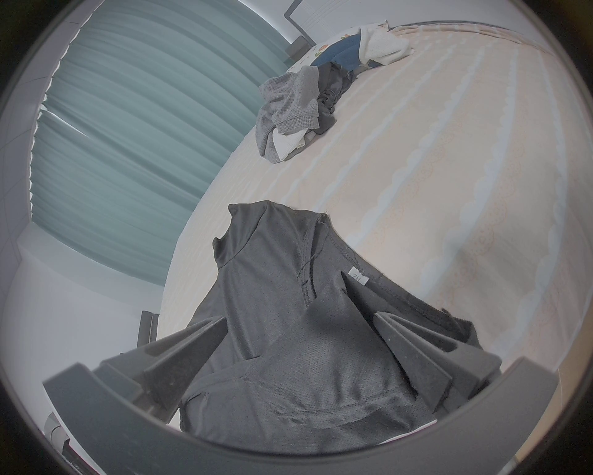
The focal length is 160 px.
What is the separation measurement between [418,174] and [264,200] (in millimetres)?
268

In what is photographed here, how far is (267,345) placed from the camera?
0.168 metres

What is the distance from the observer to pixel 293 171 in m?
0.292

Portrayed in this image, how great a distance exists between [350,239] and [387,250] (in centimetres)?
4.0

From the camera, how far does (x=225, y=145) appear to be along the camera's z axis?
1194 mm

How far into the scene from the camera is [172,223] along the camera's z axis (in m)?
1.452

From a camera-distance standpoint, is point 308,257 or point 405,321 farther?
point 308,257

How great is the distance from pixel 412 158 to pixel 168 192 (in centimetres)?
176.6

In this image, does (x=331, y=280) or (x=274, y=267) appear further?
(x=274, y=267)

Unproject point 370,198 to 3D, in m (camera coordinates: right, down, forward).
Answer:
(0.080, -0.042, 0.160)

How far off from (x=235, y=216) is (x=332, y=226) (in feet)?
0.861

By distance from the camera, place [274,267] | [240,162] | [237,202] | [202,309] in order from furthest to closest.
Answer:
[240,162]
[237,202]
[202,309]
[274,267]

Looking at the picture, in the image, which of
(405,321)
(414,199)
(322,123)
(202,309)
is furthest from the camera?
(202,309)

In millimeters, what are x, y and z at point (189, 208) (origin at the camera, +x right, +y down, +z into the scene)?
(-1084, -300, 1433)

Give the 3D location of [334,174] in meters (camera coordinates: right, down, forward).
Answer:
(0.054, -0.090, 0.215)

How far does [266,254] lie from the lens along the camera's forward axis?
23.2cm

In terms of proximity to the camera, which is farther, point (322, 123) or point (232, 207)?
point (232, 207)

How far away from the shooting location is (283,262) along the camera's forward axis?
0.659 feet

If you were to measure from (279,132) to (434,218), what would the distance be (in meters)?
0.303

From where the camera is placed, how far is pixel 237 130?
1147 mm

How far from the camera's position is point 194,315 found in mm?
346

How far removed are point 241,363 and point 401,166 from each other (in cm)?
30.5

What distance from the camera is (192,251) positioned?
64.2cm
